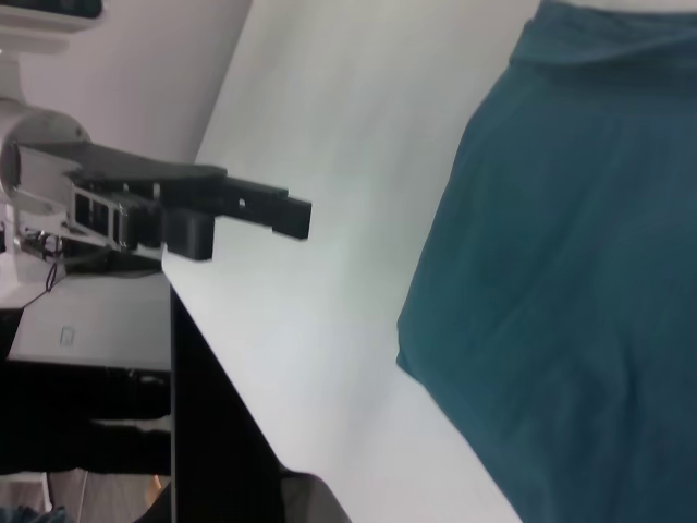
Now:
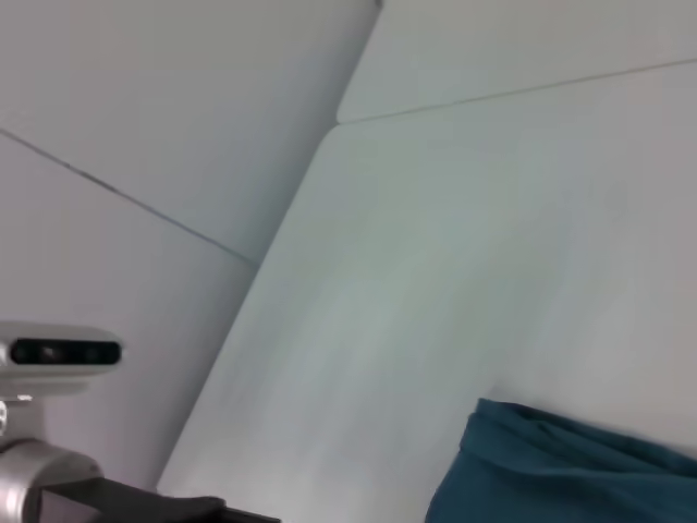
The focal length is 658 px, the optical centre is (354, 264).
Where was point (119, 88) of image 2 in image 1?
out of view
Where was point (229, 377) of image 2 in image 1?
[248, 66]
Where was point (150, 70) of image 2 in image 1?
out of view
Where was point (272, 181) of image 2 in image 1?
out of view
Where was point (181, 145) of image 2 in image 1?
out of view
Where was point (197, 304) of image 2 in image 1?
out of view
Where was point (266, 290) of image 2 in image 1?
out of view
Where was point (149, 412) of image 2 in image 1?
[172, 115]
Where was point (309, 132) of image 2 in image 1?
out of view
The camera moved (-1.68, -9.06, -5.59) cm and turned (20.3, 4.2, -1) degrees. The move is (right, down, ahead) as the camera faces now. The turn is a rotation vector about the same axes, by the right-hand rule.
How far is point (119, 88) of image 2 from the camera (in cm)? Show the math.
Match in image 1: out of view, so can't triangulate
Depth by eye ~ 82.1 cm
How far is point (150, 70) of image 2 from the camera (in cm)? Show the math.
Match in image 1: out of view, so can't triangulate
Depth by eye ~ 84.0 cm
